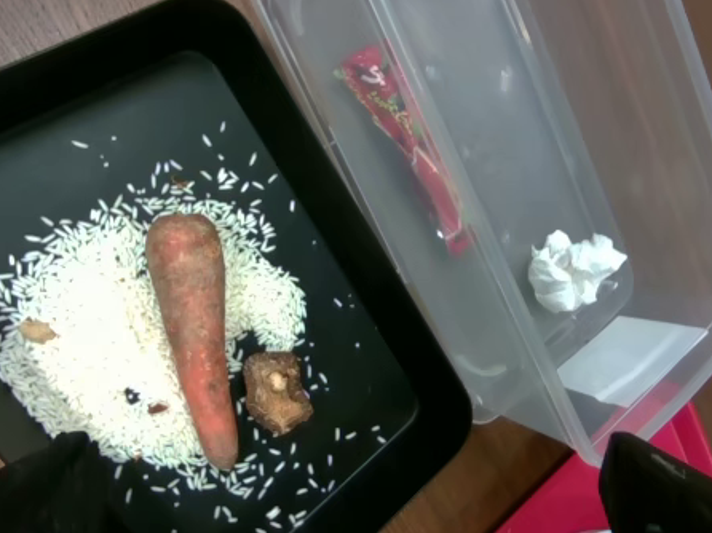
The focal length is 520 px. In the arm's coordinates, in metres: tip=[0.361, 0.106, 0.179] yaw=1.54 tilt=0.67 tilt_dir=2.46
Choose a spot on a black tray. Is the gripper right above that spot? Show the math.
Black tray: pixel (166, 74)
Going straight down, the gripper lands at: (199, 364)
Gap right in the picture ≈ -0.017 m
Gap up in the picture ≈ 0.147 m
Picture right, in the arm's axes = (cos(yaw), sin(yaw)) = (cos(1.54), sin(1.54)) = (0.031, 1.000)
Picture up, in the arm's axes = (-sin(yaw), cos(yaw)) = (-1.000, 0.031)
Move = gap right × picture right + gap up × picture up = -0.017 × (0.031, 1.000) + 0.147 × (-1.000, 0.031) = (-0.148, -0.012) m
Target = tip + move = (0.361, 0.106) + (-0.148, -0.012) = (0.213, 0.094) m
Length of the move = √((-0.148)² + (-0.012)²) = 0.148 m
Lined up (within 0.02 m)? 0.148 ≥ 0.02, so no
